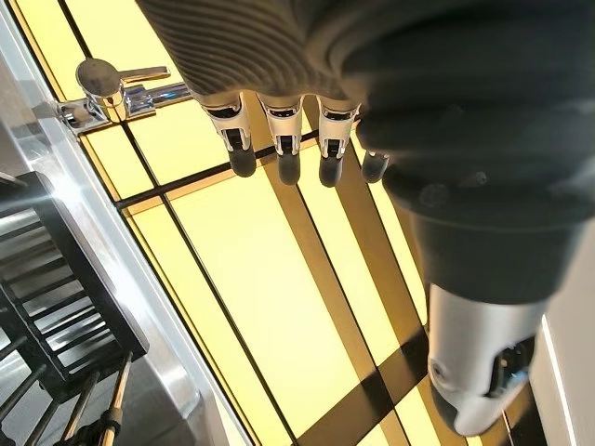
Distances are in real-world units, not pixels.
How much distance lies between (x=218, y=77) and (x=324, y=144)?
93mm

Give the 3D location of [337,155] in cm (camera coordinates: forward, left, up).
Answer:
(18.0, -2.0, 5.2)

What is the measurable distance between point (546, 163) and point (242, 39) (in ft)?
0.224

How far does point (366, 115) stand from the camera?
0.206ft

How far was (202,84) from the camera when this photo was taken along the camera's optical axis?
0.089 meters

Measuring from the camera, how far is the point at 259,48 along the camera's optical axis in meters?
0.069

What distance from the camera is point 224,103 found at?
104 millimetres

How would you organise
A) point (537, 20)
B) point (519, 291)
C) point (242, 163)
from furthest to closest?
point (242, 163) > point (519, 291) > point (537, 20)

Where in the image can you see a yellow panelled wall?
(278, 306)

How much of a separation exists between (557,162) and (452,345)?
0.051 meters

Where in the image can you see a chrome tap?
(108, 87)

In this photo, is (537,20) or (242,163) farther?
(242,163)

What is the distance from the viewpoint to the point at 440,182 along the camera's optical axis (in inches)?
2.36

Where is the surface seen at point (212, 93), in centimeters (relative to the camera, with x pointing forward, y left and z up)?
(9.2, 2.9, 4.6)

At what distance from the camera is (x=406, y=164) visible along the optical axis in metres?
0.062

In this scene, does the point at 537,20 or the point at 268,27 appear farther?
the point at 268,27

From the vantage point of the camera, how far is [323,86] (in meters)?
0.076

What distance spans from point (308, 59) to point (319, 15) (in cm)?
1.3

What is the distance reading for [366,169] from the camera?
17.8 centimetres
